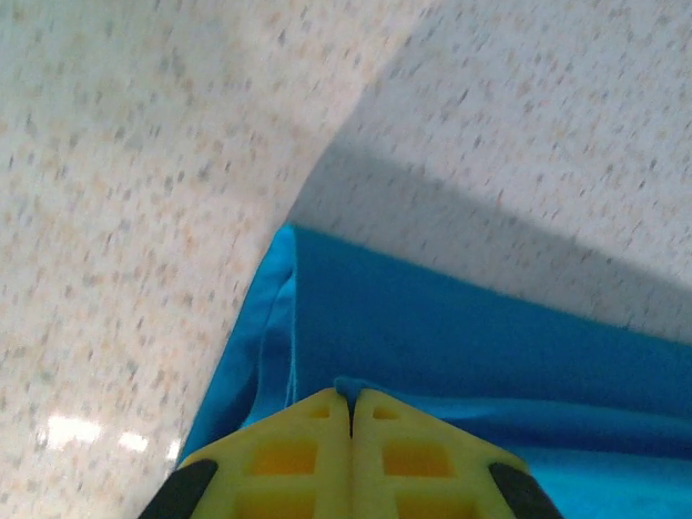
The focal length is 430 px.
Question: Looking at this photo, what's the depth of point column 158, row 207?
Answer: About 15 cm

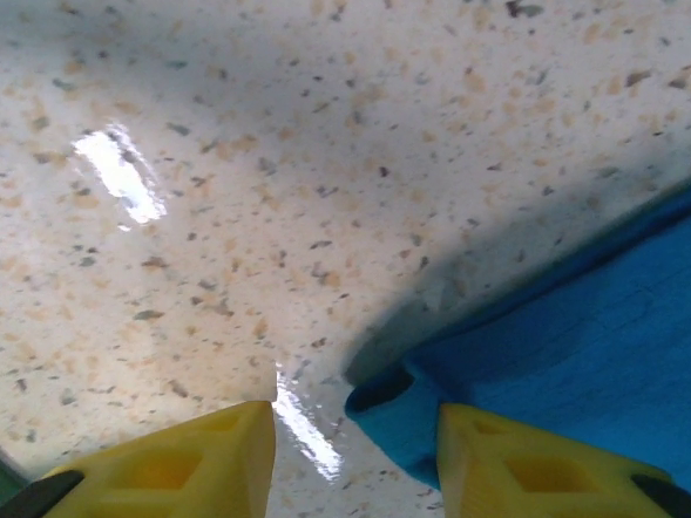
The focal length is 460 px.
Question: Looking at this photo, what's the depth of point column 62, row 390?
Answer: About 9 cm

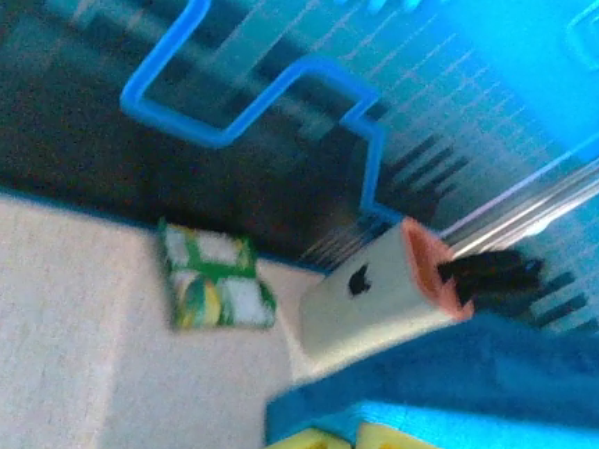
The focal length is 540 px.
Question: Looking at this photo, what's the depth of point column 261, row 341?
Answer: About 70 cm

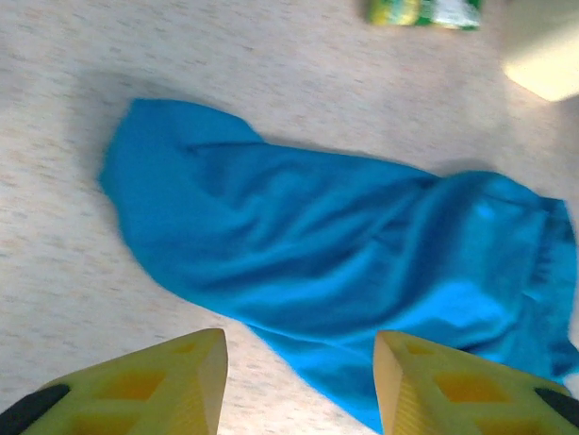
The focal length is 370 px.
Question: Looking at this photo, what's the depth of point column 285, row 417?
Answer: About 28 cm

